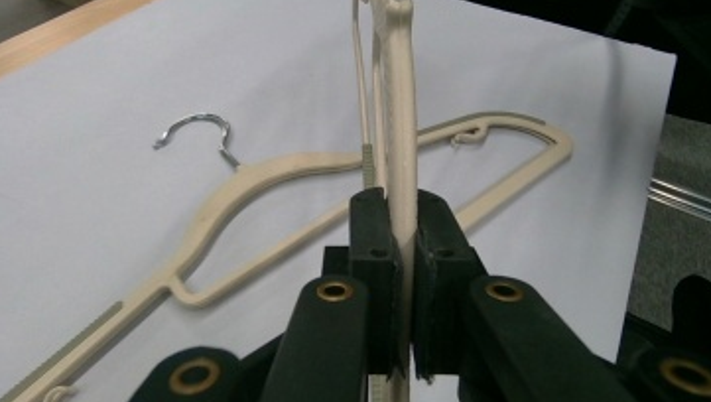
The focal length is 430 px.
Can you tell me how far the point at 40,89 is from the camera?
1.148 feet

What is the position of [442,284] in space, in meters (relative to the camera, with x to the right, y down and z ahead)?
(0.016, 0.015, 0.079)

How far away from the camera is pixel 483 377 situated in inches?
2.73

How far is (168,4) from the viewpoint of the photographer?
1.466 feet

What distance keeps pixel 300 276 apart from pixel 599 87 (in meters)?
0.311

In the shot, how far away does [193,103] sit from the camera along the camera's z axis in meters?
0.346

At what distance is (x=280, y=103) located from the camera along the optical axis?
34.8 cm

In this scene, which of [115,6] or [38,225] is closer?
[38,225]

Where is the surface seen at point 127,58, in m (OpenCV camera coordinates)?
(-0.208, -0.130, 0.383)

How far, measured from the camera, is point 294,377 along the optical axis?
0.053 m

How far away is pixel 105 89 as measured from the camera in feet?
1.158

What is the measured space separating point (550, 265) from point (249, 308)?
0.179 metres

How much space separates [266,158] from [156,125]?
3.77 inches

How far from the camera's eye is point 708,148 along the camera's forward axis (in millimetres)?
1210

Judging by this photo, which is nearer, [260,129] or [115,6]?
[260,129]

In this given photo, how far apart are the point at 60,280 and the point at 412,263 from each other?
23.9cm

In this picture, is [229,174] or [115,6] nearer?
[229,174]

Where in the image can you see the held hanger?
[402, 111]
